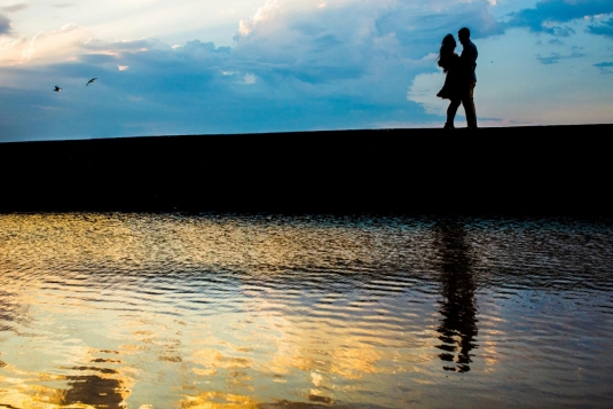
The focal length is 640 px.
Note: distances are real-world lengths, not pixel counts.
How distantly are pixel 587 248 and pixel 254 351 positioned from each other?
3.45 m

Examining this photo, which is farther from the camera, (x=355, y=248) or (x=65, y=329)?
(x=355, y=248)

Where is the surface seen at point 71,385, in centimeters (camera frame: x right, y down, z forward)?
(-77, 59, 207)

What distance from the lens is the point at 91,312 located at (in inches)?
122

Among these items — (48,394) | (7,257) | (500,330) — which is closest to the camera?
(48,394)

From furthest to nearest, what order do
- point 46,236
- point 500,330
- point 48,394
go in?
point 46,236, point 500,330, point 48,394

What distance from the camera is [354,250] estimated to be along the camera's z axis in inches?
196

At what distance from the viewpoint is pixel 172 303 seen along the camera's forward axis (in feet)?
10.8

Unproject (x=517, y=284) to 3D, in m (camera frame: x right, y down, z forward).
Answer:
(1.19, 0.46, 3.67)

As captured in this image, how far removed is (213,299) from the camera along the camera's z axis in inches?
132

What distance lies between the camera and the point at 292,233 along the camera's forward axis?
6037 mm

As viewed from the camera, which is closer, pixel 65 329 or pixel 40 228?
pixel 65 329

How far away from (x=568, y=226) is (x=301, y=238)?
263cm

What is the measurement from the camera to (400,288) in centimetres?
361

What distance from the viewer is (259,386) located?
2.04m

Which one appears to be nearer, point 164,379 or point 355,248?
point 164,379

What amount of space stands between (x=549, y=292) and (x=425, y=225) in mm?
3055

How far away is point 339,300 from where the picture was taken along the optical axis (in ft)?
10.9

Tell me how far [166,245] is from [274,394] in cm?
355

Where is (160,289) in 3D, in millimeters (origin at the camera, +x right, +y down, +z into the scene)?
(-829, 484, 3641)

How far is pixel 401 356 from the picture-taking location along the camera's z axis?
235 cm

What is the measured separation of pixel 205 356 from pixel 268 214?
212 inches

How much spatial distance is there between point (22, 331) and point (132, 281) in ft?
3.76
